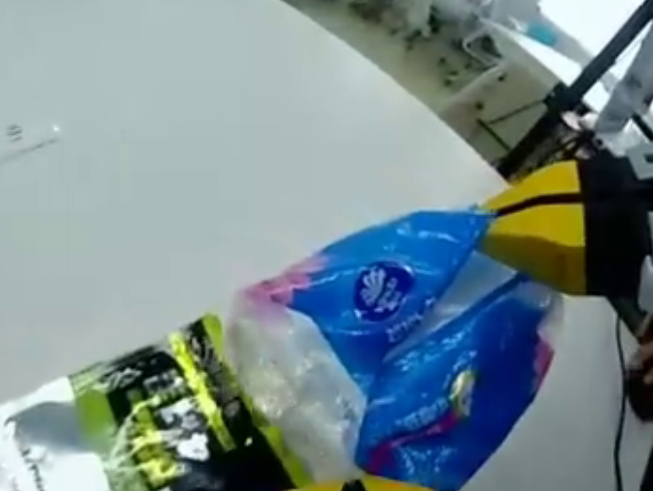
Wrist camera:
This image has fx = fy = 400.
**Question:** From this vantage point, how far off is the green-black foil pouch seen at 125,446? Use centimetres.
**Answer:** ~15.9 centimetres.

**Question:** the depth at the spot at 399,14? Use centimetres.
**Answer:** ~311.3 centimetres.

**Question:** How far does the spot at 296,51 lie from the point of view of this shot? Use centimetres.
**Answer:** ~50.0 centimetres.

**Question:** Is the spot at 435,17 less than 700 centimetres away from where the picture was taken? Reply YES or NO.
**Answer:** YES.

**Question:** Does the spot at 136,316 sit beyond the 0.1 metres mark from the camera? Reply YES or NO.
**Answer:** YES.

